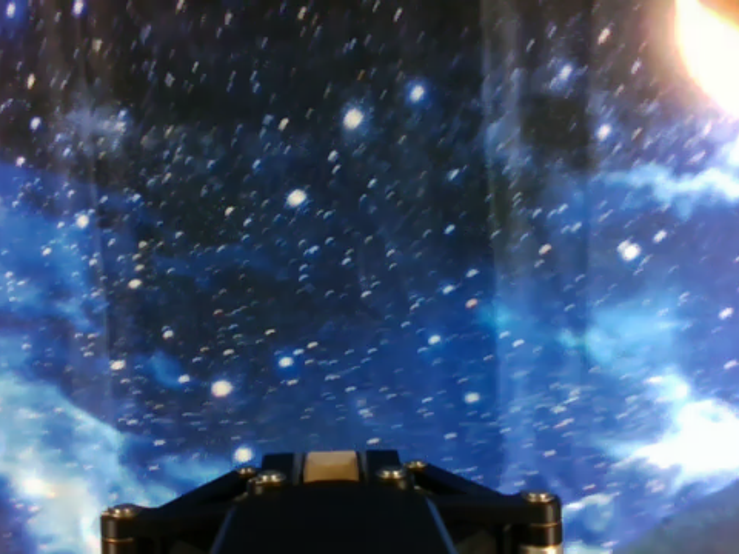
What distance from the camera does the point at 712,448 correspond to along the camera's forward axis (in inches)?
15.48

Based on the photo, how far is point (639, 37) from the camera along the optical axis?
383mm

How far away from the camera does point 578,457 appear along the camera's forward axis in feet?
1.271

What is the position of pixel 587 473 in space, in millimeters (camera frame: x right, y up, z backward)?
(119, -108, -388)

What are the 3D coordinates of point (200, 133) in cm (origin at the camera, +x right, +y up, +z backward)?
(-9.0, 7.7, -36.8)

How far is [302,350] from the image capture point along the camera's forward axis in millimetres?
375

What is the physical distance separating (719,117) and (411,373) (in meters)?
0.216

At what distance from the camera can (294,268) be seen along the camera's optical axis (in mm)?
374

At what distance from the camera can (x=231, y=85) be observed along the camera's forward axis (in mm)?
368

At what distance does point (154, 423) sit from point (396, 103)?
0.216m

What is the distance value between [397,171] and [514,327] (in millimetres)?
106

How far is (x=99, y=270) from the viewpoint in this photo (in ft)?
1.195

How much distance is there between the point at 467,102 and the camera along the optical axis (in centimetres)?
37.7

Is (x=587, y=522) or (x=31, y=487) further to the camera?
(x=587, y=522)

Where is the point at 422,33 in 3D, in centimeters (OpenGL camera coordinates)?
(2.8, 12.9, -37.3)

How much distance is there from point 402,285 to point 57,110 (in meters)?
0.205

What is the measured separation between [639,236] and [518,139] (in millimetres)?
85

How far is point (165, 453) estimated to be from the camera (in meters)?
0.370

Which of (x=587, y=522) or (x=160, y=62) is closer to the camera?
(x=160, y=62)

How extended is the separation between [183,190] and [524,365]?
207mm
